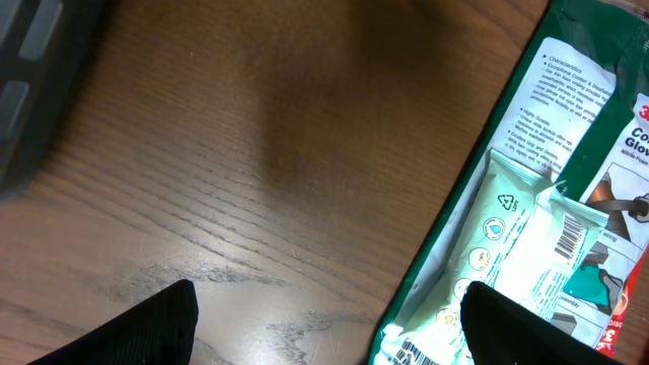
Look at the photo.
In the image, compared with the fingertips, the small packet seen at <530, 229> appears higher.
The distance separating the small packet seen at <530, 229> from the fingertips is 14.8 centimetres.
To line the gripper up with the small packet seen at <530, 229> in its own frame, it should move 11.7 centimetres right and 3.4 centimetres down.
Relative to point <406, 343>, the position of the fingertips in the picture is higher.
